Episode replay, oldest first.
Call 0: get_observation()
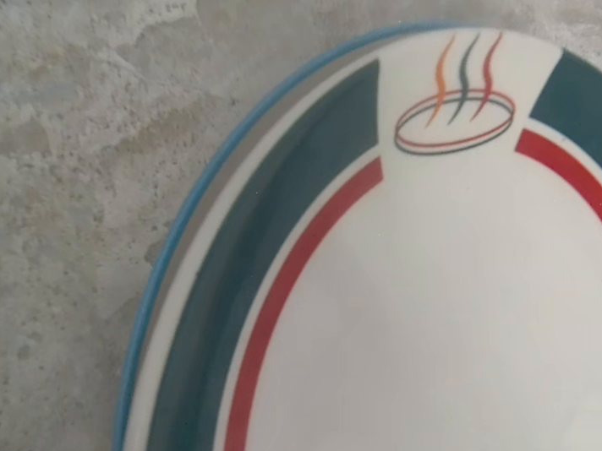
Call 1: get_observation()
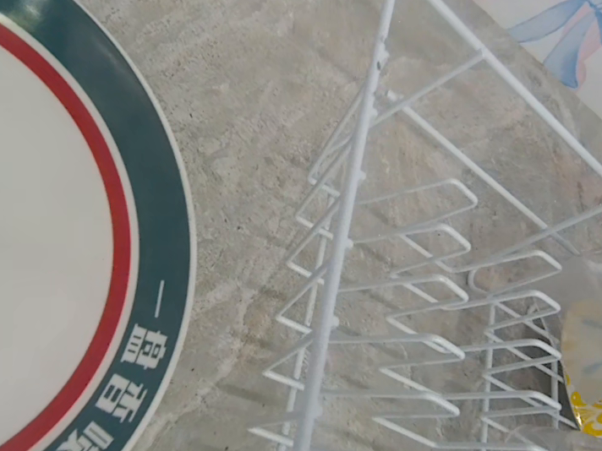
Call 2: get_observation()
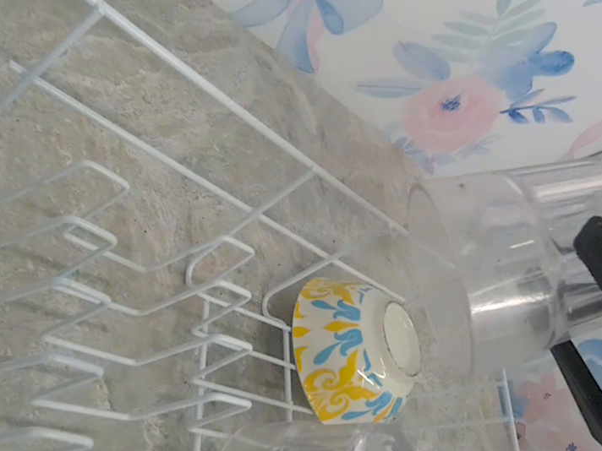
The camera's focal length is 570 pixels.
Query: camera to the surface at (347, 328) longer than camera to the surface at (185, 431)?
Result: yes
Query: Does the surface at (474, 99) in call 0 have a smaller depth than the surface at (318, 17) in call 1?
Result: yes
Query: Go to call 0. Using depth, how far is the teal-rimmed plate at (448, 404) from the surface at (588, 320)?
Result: 2.3 inches
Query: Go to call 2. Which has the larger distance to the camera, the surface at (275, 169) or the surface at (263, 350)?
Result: the surface at (275, 169)
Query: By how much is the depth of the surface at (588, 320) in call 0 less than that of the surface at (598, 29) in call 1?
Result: 14.1 inches
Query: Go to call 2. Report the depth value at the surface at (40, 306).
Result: 11.4 inches
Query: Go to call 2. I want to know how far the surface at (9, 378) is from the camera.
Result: 10.5 inches
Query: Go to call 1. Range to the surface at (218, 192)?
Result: 11.8 inches
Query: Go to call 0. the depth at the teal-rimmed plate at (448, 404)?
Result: 6.4 inches
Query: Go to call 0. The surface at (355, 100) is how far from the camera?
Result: 4.8 inches
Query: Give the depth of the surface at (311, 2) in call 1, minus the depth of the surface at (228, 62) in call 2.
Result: -4.5 inches
